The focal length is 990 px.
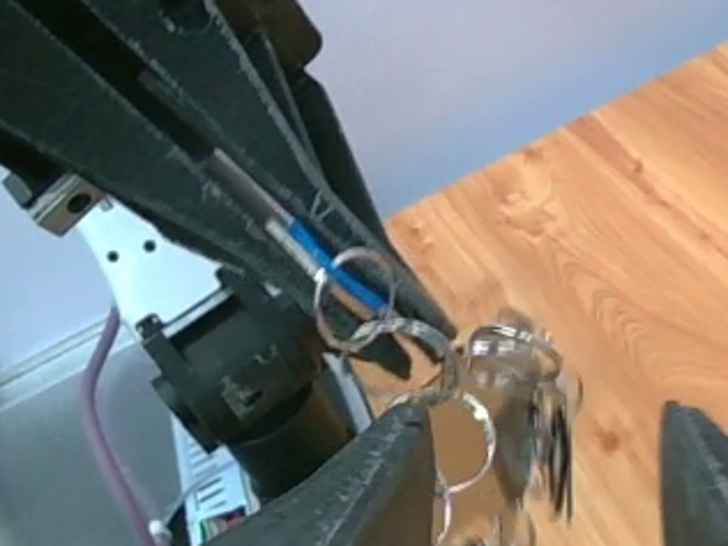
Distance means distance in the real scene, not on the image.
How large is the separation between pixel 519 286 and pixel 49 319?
40.6 centimetres

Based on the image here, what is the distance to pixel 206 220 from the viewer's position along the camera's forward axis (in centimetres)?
19.1

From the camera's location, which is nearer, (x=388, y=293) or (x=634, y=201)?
(x=388, y=293)

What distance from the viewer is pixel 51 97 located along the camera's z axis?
183 millimetres

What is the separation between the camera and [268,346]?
52.4 centimetres

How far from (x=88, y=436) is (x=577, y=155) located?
0.423 m

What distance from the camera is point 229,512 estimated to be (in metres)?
0.630

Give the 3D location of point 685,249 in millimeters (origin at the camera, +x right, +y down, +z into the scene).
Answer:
(215, -16, 638)

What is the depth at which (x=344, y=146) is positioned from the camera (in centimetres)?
23.5

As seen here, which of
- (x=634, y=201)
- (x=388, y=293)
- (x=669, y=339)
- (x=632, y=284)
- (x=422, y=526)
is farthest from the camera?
(x=634, y=201)

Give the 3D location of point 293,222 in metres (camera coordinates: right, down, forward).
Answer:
(-0.012, -0.009, 0.191)

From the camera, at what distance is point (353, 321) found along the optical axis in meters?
0.197

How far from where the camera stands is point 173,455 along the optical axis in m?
0.702

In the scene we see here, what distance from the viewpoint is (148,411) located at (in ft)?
2.477

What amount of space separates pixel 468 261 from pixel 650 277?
0.500 feet

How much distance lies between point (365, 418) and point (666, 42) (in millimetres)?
464

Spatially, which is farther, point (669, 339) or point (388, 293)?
point (669, 339)

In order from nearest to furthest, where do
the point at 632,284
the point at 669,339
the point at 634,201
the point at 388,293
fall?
the point at 388,293 → the point at 669,339 → the point at 632,284 → the point at 634,201

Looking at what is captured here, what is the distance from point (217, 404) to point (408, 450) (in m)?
0.411

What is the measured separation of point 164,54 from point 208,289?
0.347m

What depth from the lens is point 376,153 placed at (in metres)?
0.855

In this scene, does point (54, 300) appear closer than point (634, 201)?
No

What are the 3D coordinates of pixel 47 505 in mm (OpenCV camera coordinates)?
(-211, 160, 719)
